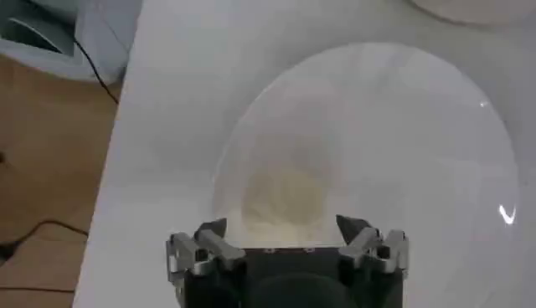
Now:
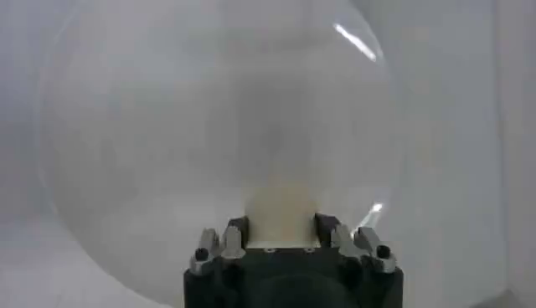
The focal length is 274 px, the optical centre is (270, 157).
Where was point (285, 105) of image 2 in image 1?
[410, 196]
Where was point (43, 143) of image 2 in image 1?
[222, 165]
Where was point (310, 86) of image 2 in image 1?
[438, 188]
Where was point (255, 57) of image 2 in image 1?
[404, 148]
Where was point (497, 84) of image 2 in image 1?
out of view
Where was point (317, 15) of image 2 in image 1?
[473, 133]
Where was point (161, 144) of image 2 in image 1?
[300, 193]
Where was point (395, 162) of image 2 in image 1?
[484, 282]
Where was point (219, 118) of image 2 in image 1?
[353, 188]
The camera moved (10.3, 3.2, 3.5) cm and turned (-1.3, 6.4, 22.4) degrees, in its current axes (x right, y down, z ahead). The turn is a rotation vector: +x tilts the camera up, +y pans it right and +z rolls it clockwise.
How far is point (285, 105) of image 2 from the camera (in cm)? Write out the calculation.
Match in image 1: (410, 196)
Lens distortion: small
Without the rotation = (410, 196) rotated by (1.3, -6.4, -22.4) degrees = (377, 140)
Shift in x = 377 - 285 = 92 px
Pixels from centre = 377 - 270 = 107 px
Depth = (focal length * move right - pixels from centre * move ahead) / shift = (274 * 10.3 - 107 * 3.5) / 92 = (2822.2 - 374.5) / 92 = 2447.7 / 92 = 26.6 cm
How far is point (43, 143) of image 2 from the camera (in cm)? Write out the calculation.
Match in image 1: (222, 165)
Lens distortion: small
Without the rotation = (222, 165) rotated by (1.3, -6.4, -22.4) degrees = (196, 183)
Shift in x = 196 - 43 = 153 px
Pixels from centre = 196 - 270 = -74 px
Depth = (focal length * move right - pixels from centre * move ahead) / shift = (274 * 10.3 - (-74) * 3.5) / 153 = (2822.2 - (-259)) / 153 = 3081.2 / 153 = 20.1 cm
